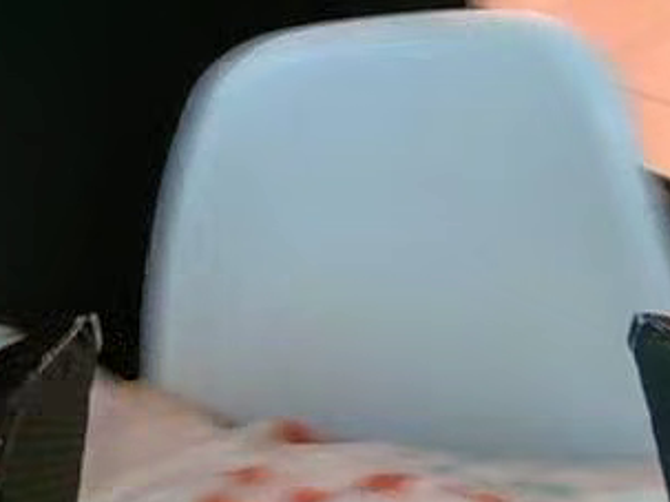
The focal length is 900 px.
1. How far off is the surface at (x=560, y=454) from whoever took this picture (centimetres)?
48.1 cm
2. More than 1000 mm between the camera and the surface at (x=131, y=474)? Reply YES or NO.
NO
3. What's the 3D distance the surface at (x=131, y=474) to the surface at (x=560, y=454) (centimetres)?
22.3 cm
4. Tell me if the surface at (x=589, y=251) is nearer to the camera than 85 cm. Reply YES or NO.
YES
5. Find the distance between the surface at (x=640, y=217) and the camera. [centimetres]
45.4 cm
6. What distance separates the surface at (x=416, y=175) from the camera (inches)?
20.0 in
